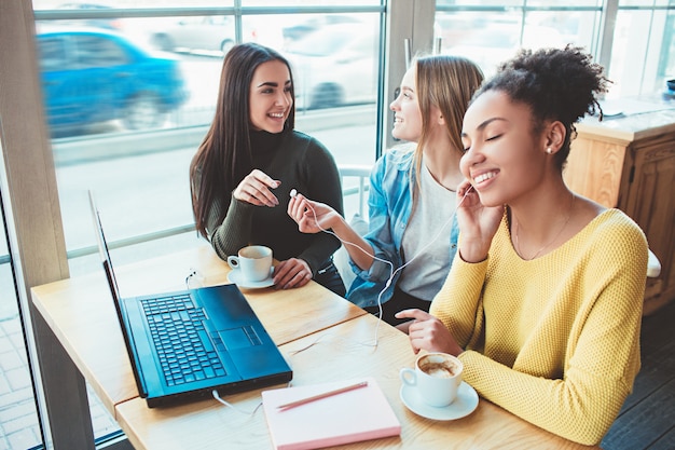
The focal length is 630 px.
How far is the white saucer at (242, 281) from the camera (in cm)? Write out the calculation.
Opposite edges: (227, 280), (273, 278)
Actual span ≈ 11.6 cm
Apparent span = √((273 - 227)² + (280 - 278)²) = 46 px
Distance = focal length · actual span / apparent span = 630 · 11.6 / 46 = 158.9 cm
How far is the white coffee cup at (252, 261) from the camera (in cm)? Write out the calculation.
Opposite edges: (227, 262), (272, 262)
Actual span ≈ 11.6 cm
Apparent span = 272 - 227 = 45 px
Distance = focal length · actual span / apparent span = 630 · 11.6 / 45 = 162.4 cm
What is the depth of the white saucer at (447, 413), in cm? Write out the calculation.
Opposite edges: (402, 402), (479, 400)
Actual span ≈ 13.5 cm
Apparent span = √((479 - 402)² + (402 - 400)²) = 77 px
Distance = focal length · actual span / apparent span = 630 · 13.5 / 77 = 110.5 cm
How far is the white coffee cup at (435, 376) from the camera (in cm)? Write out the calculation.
Opposite edges: (399, 377), (461, 377)
Actual span ≈ 10.9 cm
Apparent span = 461 - 399 = 62 px
Distance = focal length · actual span / apparent span = 630 · 10.9 / 62 = 110.8 cm
